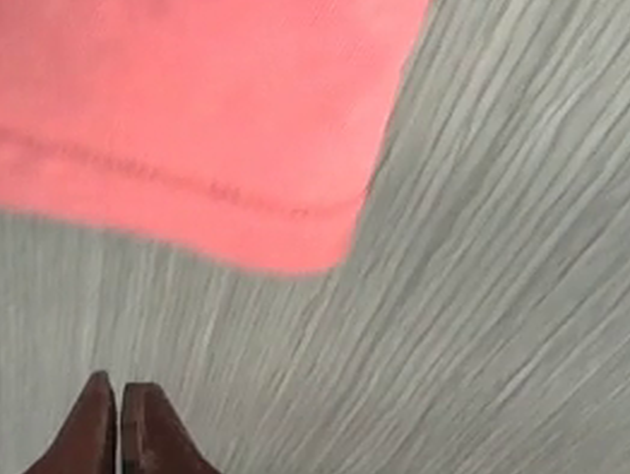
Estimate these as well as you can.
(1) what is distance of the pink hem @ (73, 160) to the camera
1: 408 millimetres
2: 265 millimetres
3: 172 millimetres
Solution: 3
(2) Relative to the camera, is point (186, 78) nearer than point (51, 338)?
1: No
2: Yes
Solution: 2
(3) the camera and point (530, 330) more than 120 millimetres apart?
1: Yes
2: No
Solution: 1
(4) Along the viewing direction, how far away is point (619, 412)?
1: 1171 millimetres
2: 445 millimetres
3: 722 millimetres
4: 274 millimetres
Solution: 4
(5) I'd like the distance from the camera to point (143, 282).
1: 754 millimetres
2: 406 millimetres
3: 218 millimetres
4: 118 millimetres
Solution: 3
